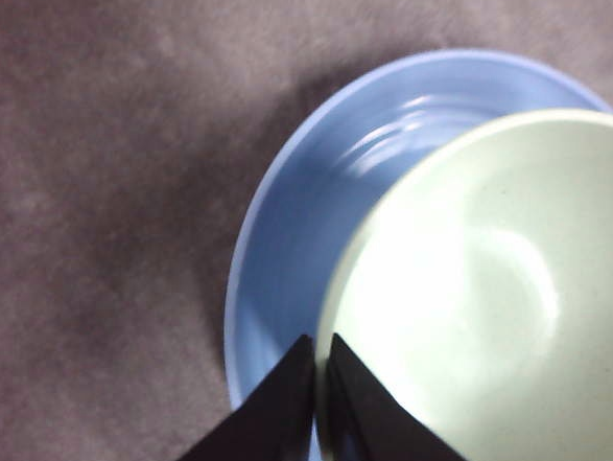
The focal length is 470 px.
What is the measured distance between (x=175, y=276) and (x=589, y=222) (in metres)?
0.142

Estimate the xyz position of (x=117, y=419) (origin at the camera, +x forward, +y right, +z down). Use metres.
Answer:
(0.155, -0.061, 0.061)

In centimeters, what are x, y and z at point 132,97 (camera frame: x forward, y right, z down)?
(16.6, -6.0, -4.6)

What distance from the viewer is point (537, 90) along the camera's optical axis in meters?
0.185

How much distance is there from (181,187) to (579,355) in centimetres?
15.3

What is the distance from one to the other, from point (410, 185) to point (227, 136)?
0.085 m

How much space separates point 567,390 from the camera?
16.5cm

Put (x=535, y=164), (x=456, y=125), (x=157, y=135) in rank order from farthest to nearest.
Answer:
(x=456, y=125) → (x=157, y=135) → (x=535, y=164)

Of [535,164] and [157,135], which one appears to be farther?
[157,135]

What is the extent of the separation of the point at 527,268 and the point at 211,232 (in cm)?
11.4

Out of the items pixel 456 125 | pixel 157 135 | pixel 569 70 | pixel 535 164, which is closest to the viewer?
pixel 535 164

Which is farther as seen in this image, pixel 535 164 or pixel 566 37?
pixel 566 37

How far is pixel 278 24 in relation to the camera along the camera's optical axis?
0.603 feet

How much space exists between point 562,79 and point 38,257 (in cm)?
19.9

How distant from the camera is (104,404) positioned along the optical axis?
15.5cm

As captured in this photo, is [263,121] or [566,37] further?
[566,37]

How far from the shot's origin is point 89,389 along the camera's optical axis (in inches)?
6.06

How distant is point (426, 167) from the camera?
0.370 feet

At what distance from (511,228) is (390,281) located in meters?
0.047

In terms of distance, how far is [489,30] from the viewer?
210mm

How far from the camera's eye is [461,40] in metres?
0.206

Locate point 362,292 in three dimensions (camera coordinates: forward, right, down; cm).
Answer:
(15.0, 1.8, 2.0)

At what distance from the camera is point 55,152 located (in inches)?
6.22
